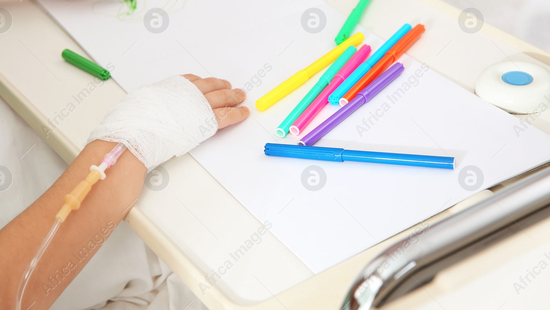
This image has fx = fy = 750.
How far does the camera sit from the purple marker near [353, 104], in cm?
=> 57 cm.
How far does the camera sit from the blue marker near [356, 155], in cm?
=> 53 cm.
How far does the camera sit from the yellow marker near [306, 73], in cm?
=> 60 cm.
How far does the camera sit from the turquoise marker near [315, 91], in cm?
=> 58 cm.
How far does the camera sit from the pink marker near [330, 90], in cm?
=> 58 cm.
